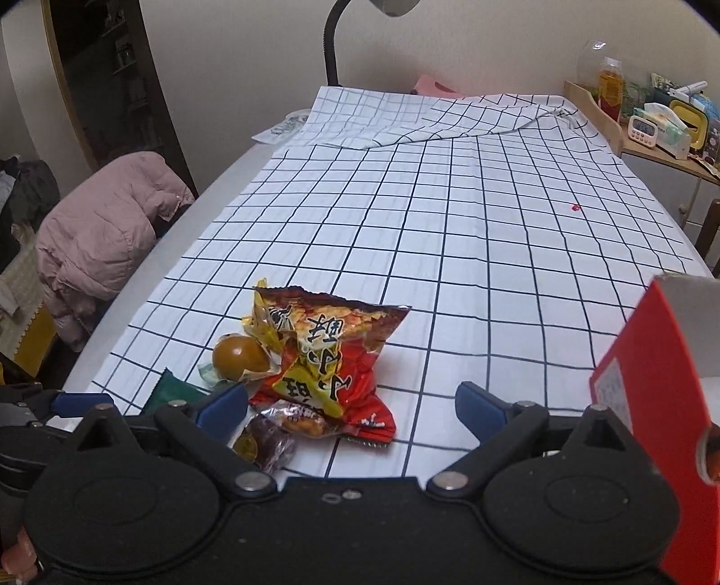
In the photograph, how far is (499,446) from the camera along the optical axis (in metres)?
0.068

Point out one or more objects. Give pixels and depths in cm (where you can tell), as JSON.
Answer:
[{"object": "lamp stem", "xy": [330, 47], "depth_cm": 59.9}, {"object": "red box", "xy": [652, 397]}, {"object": "dark candy", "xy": [266, 440], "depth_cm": 18.9}, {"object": "red chip bag", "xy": [333, 351], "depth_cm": 18.6}]

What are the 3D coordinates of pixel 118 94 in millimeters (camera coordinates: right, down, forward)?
(-2230, -2006, 2094)

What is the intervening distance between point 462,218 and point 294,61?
775 mm

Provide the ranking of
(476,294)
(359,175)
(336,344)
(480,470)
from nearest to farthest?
(480,470) → (336,344) → (476,294) → (359,175)

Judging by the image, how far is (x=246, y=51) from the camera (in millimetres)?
740

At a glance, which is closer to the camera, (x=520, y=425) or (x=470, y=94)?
(x=520, y=425)

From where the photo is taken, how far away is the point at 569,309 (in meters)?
0.257

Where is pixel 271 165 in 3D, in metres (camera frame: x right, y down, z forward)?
(-0.143, -0.243, 0.533)

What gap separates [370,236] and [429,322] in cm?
13.3

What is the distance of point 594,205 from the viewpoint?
0.366 metres

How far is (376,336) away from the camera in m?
0.200

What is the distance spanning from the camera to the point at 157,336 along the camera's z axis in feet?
0.969

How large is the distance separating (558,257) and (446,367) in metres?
0.188

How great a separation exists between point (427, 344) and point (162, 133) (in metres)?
2.959

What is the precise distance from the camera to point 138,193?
78.6 cm

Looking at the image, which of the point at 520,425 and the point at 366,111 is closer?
the point at 520,425

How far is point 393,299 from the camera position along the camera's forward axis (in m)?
0.292
